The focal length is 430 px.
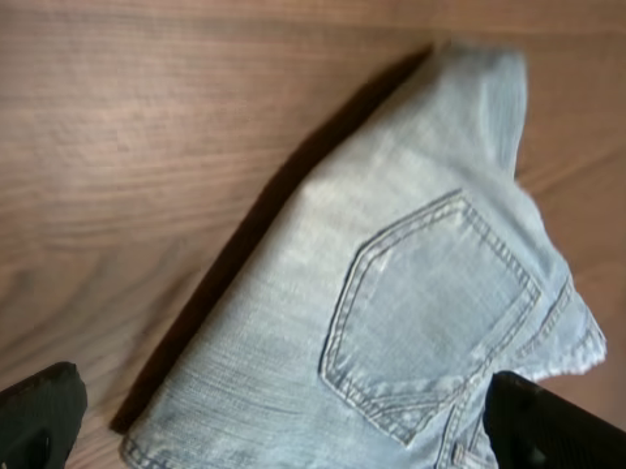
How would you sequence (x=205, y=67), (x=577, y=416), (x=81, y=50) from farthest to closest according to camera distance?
(x=205, y=67)
(x=81, y=50)
(x=577, y=416)

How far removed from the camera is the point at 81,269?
6.36 inches

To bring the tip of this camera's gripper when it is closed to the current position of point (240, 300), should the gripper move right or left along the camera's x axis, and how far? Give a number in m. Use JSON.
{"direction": "left", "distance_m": 0.025}

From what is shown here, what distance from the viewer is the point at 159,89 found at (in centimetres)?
16.6

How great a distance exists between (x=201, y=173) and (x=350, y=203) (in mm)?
69

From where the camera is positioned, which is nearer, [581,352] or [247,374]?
[247,374]

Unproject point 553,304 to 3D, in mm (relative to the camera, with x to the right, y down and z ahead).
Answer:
(160, 47, 291)

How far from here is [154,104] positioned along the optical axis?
16.5 centimetres

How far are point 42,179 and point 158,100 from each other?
0.053 metres

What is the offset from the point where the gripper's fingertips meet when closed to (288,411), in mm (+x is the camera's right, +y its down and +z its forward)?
(-5, 53, 113)

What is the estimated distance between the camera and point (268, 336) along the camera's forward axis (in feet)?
0.625

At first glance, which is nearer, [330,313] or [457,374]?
[330,313]

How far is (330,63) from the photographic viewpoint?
210 millimetres

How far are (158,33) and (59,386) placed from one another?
0.445ft

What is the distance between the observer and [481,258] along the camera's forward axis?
0.805 feet

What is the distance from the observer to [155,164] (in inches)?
6.71

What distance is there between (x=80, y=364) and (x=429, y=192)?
0.178 m

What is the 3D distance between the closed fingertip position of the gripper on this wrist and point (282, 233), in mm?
100

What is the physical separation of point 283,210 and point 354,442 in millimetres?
145

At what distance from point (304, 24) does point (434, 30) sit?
9.1cm

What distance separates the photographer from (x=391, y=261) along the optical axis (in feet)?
0.710

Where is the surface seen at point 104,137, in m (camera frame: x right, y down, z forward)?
(-0.080, -0.037, 0.157)

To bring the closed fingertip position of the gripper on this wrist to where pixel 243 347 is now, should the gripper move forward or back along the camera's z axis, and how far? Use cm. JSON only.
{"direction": "forward", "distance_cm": 9.0}

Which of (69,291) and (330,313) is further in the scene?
(330,313)

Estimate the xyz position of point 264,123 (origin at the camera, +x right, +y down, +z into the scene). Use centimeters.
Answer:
(-2.3, -5.2, 19.6)

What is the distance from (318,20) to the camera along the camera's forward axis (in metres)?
0.201

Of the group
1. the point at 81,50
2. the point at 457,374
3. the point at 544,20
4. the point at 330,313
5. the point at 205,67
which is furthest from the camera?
the point at 544,20
